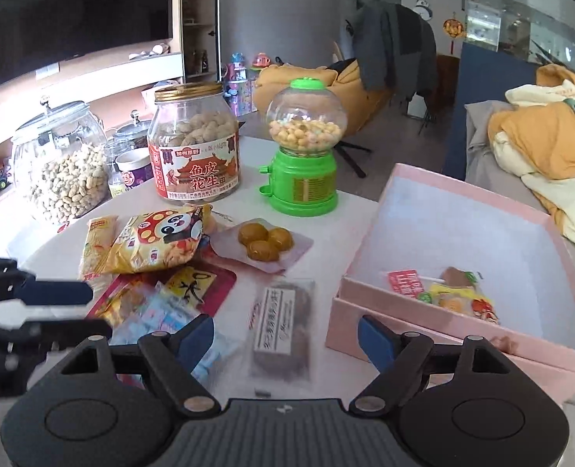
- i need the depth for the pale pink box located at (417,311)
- 12.7 cm
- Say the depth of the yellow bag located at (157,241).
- 20.8 cm
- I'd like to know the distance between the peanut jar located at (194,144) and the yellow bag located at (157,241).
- 14.4 cm
